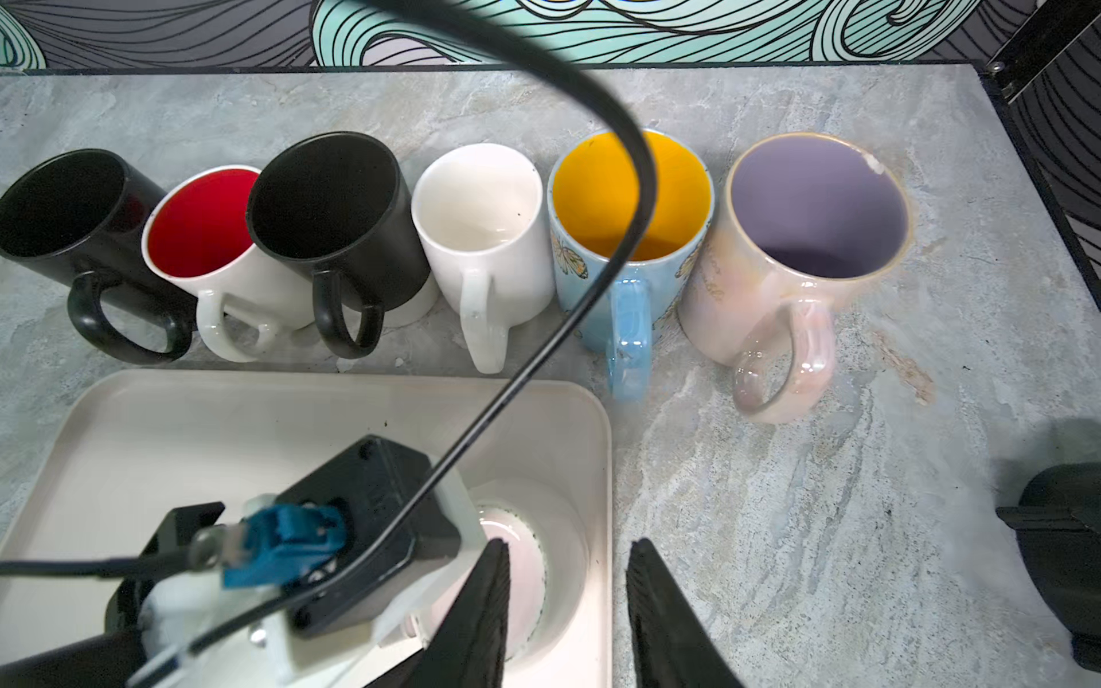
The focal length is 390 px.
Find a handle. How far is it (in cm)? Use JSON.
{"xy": [808, 316], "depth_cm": 18.0}
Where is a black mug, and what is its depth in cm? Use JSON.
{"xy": [327, 216], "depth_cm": 26.7}
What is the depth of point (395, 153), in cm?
37.3
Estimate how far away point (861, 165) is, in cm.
20.0
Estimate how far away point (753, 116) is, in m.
0.370
